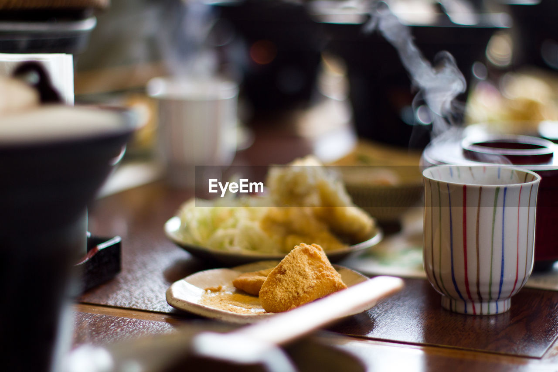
### Check the length of the white cup in background seen at (194,124).
(a) 21.9cm
(b) 5.4cm
(c) 10.9cm
c

### I'm about to grab the white cup in background seen at (194,124). How wide is it?
(a) 7.7cm
(b) 18.5cm
(c) 11.9cm
a

### How much jaw opening does the tempura piece seen at (320,196) require?
(a) 2.5cm
(b) 3.6cm
(c) 5.1cm
c

### what length is the plate rim seen at (225,313)
(a) 11.5cm
(b) 5.5cm
a

### What would you say the width of the white teacup with colored stripes seen at (478,234) is?
(a) 36.2cm
(b) 6.7cm
(c) 11.8cm
(d) 20.6cm
b

